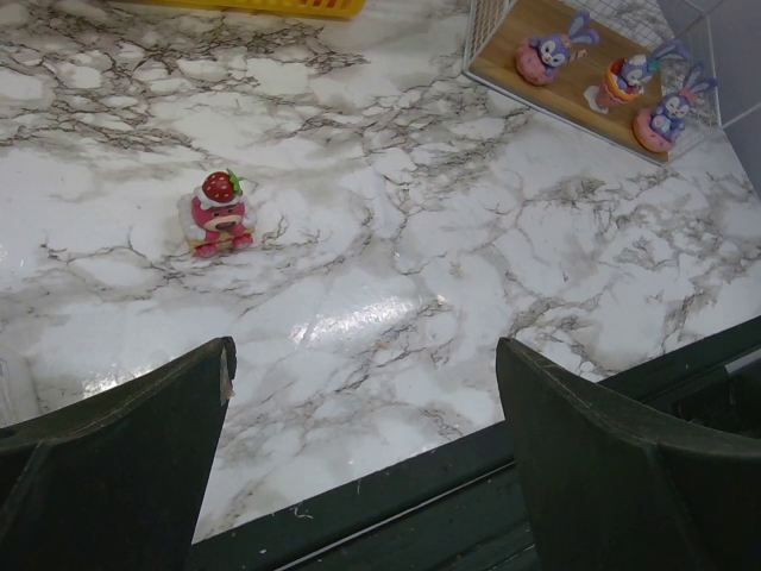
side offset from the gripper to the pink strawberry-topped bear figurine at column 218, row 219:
Left 109mm.
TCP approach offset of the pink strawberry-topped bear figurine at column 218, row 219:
165mm.
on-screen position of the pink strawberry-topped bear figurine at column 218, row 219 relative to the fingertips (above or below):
Above.
